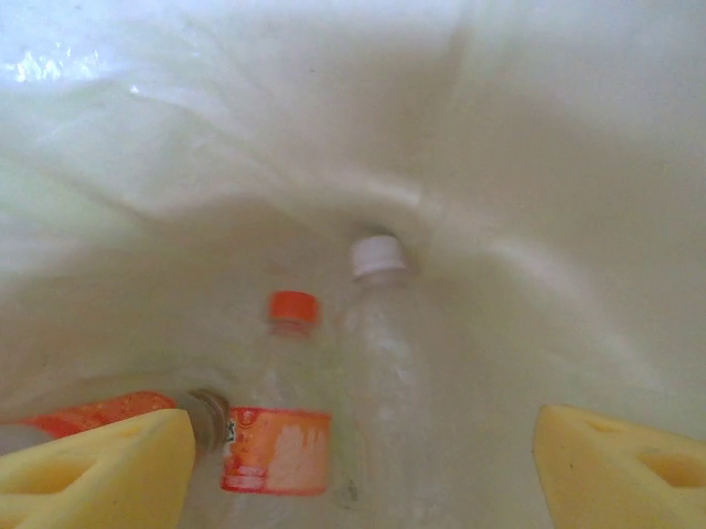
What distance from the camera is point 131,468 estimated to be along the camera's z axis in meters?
0.070

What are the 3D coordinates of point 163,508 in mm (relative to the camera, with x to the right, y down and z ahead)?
(-36, 45, 81)

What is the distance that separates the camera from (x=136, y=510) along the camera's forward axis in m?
0.071

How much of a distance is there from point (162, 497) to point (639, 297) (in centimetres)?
30.1

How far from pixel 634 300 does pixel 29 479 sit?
31.8 cm

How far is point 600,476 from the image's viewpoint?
6.9 centimetres

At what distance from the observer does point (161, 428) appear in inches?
3.17

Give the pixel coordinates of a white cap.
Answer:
(378, 256)

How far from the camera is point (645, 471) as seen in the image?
6.3cm

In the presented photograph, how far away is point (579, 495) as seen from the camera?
0.075 meters

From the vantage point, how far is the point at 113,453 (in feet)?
0.228

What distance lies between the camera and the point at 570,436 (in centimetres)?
7.8

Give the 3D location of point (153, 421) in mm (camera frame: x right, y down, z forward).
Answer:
(-37, 29, 82)
